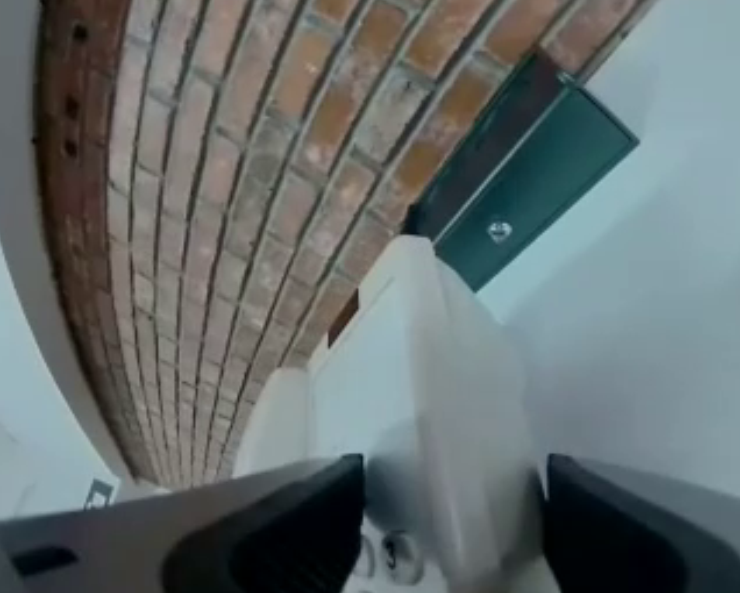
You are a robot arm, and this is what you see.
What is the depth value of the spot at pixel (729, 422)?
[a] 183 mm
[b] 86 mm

[b] 86 mm

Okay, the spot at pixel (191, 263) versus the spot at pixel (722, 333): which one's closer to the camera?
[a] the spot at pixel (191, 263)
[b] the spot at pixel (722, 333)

[b] the spot at pixel (722, 333)

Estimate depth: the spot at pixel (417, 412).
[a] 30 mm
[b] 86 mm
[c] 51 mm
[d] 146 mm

[b] 86 mm

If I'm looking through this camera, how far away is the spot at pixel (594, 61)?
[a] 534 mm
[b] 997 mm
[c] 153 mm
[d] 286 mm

[d] 286 mm

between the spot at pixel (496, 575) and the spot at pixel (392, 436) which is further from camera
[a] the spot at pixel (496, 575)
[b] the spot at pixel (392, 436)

[b] the spot at pixel (392, 436)

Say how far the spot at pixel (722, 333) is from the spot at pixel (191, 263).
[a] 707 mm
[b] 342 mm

[a] 707 mm

